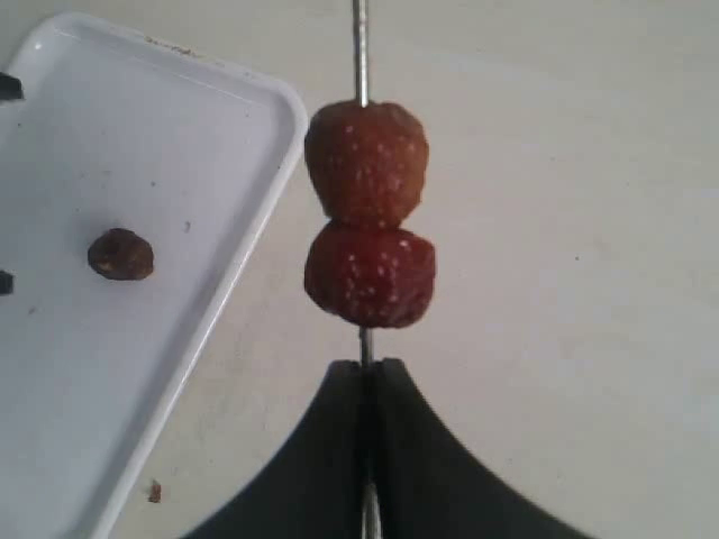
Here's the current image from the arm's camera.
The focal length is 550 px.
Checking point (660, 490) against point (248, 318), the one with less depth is point (660, 490).
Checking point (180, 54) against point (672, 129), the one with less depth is point (672, 129).
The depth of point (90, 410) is 27 centimetres.
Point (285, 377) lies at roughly 25 centimetres from the camera.
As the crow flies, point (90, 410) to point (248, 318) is 9 centimetres.
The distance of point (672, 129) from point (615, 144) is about 2 centimetres.
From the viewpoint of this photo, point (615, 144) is 24 centimetres away.
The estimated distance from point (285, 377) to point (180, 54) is 18 centimetres.
